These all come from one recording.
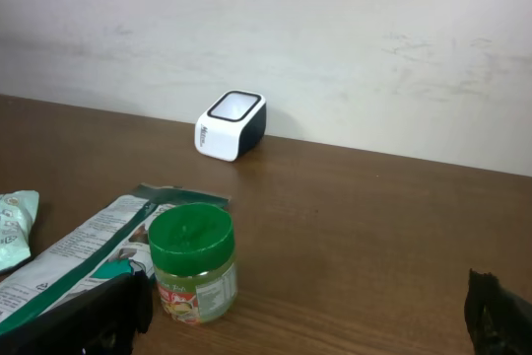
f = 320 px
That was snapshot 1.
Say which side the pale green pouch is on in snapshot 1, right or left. left
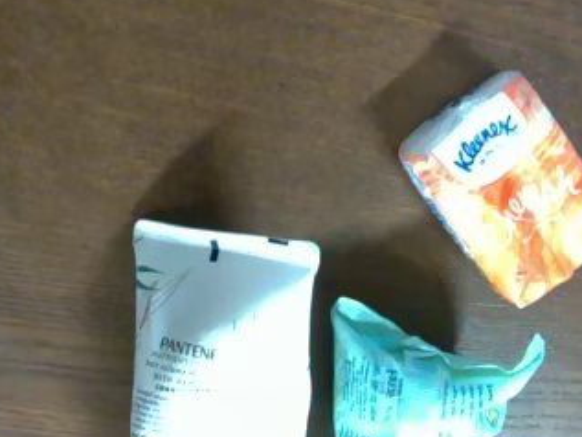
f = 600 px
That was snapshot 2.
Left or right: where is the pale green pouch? right
